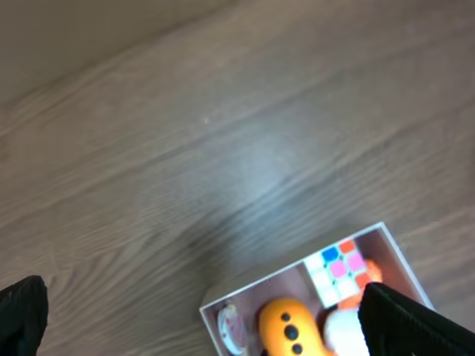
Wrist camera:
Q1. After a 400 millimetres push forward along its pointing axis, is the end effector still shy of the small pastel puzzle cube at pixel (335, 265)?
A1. No

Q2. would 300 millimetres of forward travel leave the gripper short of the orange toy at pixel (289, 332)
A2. No

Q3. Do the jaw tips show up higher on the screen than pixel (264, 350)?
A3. Yes

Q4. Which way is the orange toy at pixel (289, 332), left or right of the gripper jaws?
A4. right

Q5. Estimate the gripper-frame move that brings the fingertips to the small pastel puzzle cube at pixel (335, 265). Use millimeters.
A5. right 133, down 153 and forward 186

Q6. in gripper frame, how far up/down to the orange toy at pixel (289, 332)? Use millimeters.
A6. down 202

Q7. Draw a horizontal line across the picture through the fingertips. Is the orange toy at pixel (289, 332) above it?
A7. No

